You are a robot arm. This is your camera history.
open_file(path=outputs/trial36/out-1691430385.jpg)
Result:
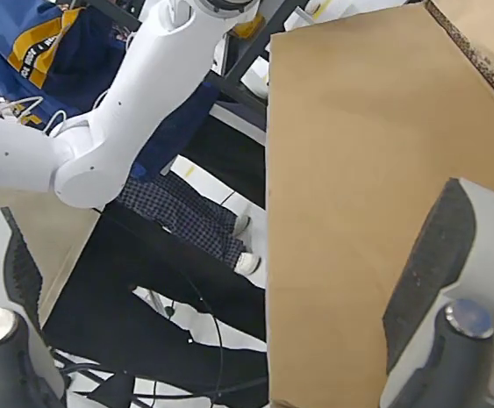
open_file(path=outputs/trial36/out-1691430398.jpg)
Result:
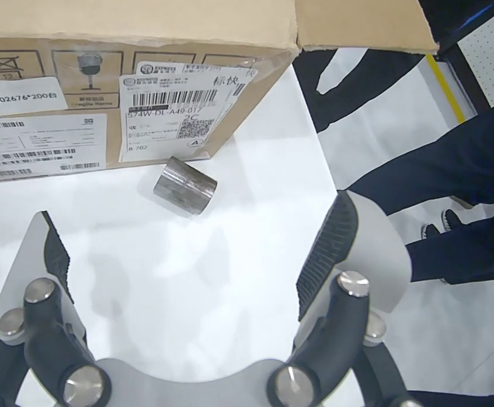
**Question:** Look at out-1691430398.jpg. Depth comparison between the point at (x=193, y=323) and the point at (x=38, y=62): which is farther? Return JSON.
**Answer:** {"result": "point at (x=193, y=323)"}

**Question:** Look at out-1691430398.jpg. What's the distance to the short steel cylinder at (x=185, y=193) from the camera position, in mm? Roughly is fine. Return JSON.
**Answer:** {"result_mm": 245}

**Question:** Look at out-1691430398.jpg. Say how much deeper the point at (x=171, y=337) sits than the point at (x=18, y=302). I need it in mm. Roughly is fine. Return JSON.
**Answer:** {"result_mm": 166}

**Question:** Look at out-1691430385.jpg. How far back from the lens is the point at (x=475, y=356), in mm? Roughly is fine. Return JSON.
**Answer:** {"result_mm": 69}

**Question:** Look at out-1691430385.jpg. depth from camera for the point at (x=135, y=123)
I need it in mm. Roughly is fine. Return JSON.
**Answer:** {"result_mm": 512}

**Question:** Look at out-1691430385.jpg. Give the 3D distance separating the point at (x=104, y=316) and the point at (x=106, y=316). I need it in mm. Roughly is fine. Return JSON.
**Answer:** {"result_mm": 4}

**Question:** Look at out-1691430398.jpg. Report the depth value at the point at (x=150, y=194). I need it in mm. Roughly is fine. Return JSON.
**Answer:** {"result_mm": 258}

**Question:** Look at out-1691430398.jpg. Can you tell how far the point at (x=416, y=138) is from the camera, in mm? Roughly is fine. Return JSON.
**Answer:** {"result_mm": 1547}

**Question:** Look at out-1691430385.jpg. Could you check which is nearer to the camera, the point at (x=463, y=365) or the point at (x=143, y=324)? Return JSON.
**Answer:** {"result": "point at (x=463, y=365)"}

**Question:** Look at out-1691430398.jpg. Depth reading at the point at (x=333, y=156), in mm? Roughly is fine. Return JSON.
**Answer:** {"result_mm": 1254}

